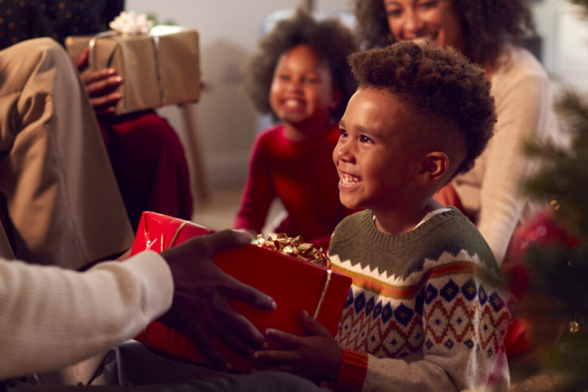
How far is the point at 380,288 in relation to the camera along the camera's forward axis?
1.10 meters

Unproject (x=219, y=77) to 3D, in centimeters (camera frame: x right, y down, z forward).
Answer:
(-40, -63, 422)

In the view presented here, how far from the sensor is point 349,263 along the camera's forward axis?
1.17 meters

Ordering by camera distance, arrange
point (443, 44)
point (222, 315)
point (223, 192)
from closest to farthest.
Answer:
point (222, 315) → point (443, 44) → point (223, 192)

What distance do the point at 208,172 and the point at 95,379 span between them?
315 centimetres

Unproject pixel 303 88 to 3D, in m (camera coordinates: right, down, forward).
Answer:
(0.03, -0.28, 2.08)

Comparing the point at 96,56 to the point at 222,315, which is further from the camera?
the point at 96,56

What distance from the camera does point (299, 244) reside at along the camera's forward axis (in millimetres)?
1166

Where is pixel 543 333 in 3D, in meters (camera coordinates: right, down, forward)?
(0.18, 0.10, 0.58)

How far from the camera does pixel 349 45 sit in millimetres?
2170

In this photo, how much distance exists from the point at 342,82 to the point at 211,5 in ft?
7.10

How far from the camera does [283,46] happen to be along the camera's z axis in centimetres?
224

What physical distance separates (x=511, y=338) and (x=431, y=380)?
477mm

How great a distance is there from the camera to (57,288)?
68cm

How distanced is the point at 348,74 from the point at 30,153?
3.01ft

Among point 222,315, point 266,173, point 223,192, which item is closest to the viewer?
point 222,315

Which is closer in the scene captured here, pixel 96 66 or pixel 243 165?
pixel 96 66

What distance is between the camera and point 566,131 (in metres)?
0.63

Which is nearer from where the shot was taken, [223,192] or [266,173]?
[266,173]

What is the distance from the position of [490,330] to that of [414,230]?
6.7 inches

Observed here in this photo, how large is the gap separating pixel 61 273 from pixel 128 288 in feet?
0.21

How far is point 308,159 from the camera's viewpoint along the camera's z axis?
6.82ft

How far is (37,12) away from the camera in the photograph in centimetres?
198
